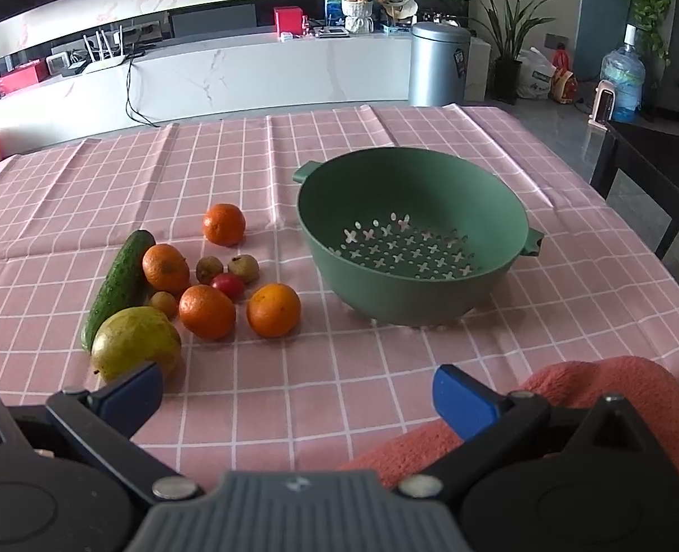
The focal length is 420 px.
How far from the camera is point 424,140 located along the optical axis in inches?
23.91

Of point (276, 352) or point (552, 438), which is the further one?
point (276, 352)

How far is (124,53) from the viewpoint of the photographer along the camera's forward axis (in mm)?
1565

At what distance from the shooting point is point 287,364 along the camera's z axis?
12.47 inches

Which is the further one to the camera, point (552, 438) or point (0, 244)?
point (0, 244)

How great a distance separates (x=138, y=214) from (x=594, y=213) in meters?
0.579

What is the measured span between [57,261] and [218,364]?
0.832 ft

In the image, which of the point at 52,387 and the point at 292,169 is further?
the point at 292,169

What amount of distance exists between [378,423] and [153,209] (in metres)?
0.363

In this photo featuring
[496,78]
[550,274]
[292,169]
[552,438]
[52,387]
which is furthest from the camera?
[496,78]

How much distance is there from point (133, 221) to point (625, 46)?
8.540ft

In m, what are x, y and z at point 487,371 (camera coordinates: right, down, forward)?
(0.118, 0.075, 0.311)

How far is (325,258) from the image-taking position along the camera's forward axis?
0.990 feet

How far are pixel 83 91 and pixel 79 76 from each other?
0.073 metres

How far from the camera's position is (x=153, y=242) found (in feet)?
1.279

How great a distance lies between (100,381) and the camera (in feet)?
0.961

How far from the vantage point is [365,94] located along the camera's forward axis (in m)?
1.781

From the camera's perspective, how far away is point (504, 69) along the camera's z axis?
71.22 inches

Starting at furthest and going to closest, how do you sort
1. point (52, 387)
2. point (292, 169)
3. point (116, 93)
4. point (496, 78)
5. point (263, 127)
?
point (496, 78) > point (116, 93) > point (263, 127) > point (292, 169) > point (52, 387)

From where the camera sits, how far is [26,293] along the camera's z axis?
14.17 inches

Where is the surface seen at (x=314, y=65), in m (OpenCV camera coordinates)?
(-0.095, -0.907, 1.652)

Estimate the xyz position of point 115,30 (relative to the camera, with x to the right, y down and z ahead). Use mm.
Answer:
(-1026, -1159, 1513)

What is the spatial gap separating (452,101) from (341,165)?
1.441 metres
